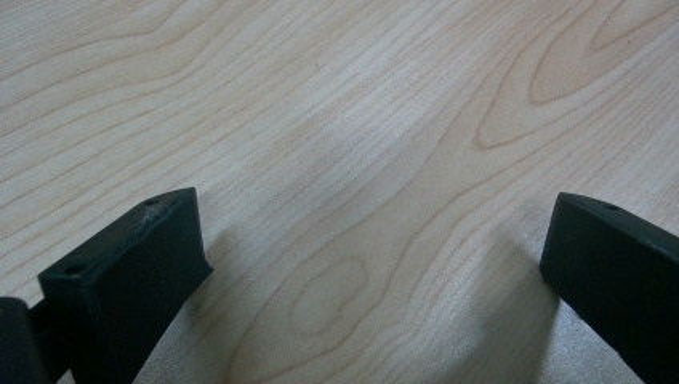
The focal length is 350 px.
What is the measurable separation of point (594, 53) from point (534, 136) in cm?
4.9

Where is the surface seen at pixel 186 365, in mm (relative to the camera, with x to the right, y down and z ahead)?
(-36, 42, 83)

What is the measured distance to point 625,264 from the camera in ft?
0.205

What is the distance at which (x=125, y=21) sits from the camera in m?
0.133

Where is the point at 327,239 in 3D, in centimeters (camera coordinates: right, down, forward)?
(-0.3, 1.3, 9.6)

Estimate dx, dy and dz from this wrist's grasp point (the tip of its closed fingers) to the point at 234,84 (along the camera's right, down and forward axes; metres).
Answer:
(-0.046, -0.044, 0.007)

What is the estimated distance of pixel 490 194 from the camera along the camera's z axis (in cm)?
10.3

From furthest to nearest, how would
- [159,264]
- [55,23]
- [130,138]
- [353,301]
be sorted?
[55,23], [130,138], [353,301], [159,264]

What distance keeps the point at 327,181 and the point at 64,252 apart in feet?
0.246

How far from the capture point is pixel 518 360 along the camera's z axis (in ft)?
0.275

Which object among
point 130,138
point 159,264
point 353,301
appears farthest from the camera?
point 130,138

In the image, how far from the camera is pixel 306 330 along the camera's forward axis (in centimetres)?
8.6

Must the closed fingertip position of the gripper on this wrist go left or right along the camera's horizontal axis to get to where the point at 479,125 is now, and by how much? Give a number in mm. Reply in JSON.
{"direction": "right", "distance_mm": 36}

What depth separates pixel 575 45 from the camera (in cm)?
12.9

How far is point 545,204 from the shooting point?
10.2cm

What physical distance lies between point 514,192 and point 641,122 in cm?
5.5

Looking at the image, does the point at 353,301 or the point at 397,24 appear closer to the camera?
the point at 353,301

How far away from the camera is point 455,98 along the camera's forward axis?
118 millimetres

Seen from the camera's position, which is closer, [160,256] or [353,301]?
[160,256]

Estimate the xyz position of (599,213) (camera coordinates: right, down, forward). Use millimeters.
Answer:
(52, 4, 69)

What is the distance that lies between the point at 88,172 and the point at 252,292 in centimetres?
6.4

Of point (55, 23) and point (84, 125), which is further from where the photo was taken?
point (55, 23)

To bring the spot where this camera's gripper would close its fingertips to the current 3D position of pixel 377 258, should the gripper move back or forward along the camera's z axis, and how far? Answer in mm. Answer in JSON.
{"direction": "back", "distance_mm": 18}

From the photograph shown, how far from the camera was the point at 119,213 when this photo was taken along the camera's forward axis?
99mm

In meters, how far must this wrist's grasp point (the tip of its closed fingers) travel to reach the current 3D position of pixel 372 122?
0.029

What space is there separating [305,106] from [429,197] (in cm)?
5.0
